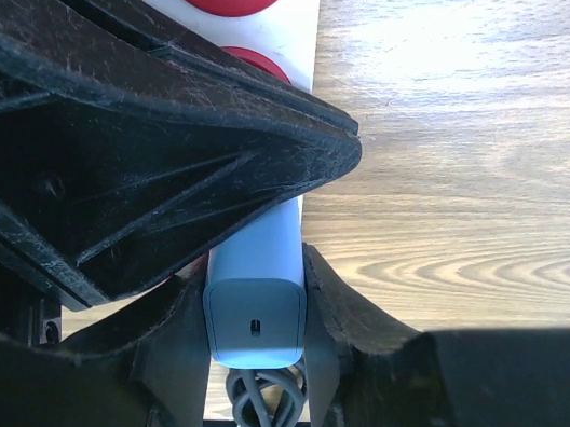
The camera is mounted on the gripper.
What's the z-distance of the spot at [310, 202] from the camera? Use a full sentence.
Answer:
The estimated depth of the spot at [310, 202] from the camera is 18.9 centimeters.
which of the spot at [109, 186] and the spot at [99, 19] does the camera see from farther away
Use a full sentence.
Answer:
Of the two, the spot at [109, 186] and the spot at [99, 19], the farther is the spot at [109, 186].
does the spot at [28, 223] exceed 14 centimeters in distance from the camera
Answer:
no
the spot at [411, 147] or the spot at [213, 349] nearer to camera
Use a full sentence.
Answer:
Of the spot at [411, 147] and the spot at [213, 349], the lower depth value goes to the spot at [213, 349].
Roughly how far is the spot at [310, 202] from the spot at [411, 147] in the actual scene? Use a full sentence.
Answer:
The distance from the spot at [310, 202] to the spot at [411, 147] is 4.9 centimeters.
